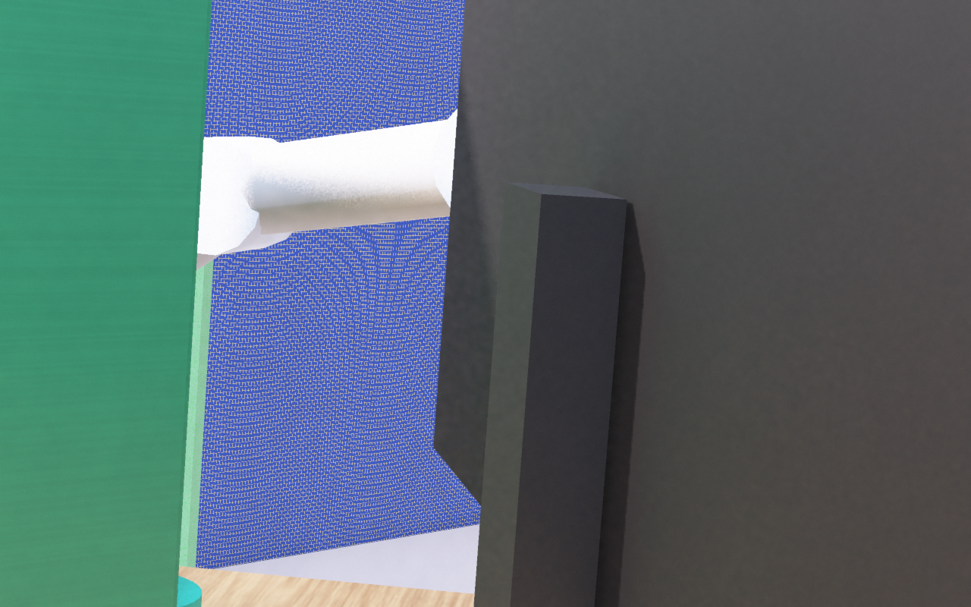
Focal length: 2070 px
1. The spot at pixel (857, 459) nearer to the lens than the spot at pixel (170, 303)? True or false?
true
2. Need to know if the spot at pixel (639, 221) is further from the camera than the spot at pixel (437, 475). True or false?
false
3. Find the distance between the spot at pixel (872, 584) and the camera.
Its depth is about 15.5 inches.
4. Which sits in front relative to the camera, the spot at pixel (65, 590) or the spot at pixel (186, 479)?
The spot at pixel (65, 590) is closest.
